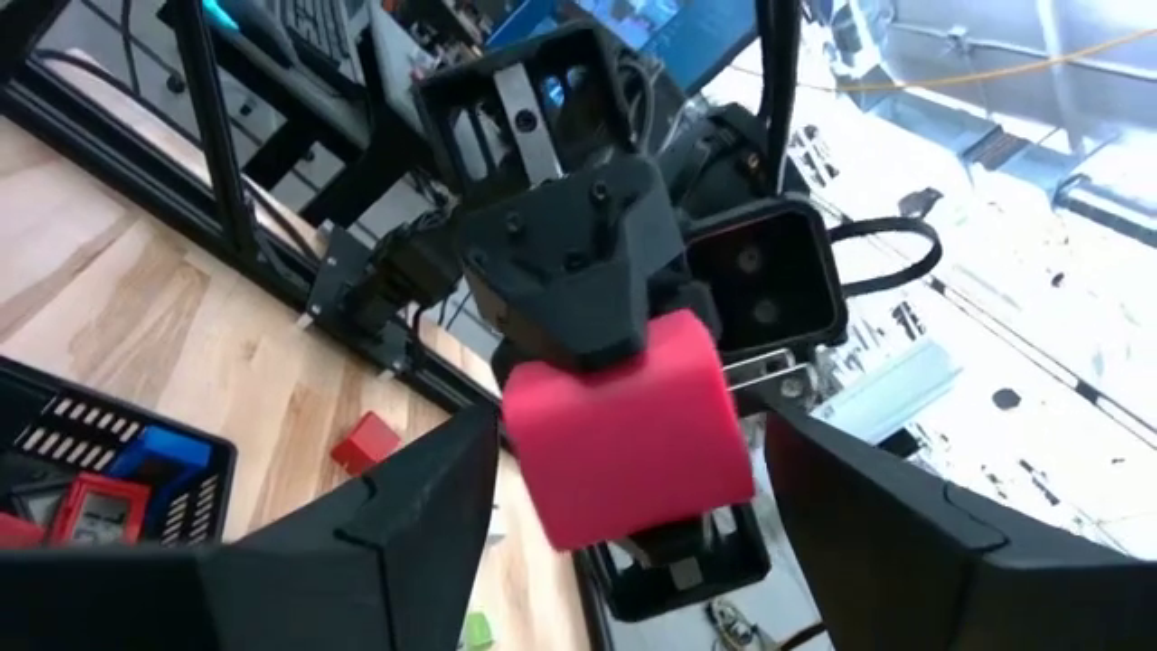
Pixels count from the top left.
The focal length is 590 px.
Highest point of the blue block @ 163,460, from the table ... 3 inches
